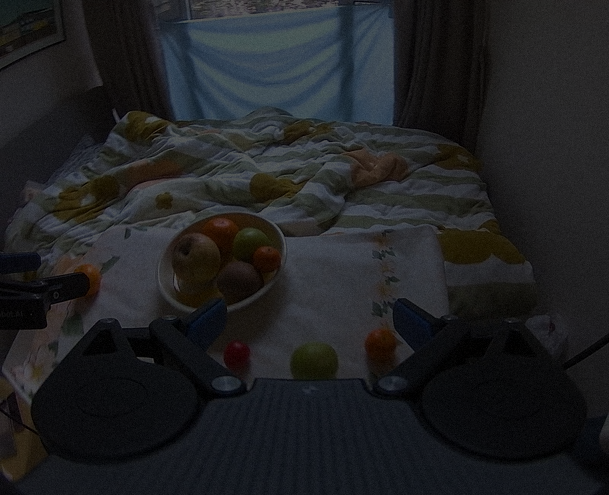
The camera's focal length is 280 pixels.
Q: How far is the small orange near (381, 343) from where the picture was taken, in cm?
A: roughly 28.1 cm
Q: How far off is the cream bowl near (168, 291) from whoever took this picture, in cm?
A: roughly 34.6 cm
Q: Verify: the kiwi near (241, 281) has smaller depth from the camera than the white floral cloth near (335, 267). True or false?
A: true
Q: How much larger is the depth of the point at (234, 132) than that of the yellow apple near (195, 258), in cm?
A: roughly 74.8 cm
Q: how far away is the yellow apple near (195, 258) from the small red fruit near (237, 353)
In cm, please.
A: roughly 13.2 cm
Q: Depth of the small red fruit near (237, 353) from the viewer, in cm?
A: roughly 28.6 cm
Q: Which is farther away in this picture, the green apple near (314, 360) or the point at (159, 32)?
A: the point at (159, 32)
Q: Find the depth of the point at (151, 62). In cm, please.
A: roughly 114.2 cm
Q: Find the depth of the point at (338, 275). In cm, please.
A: roughly 38.8 cm
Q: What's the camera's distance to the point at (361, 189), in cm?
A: roughly 85.7 cm
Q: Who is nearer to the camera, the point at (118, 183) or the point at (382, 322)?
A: the point at (382, 322)
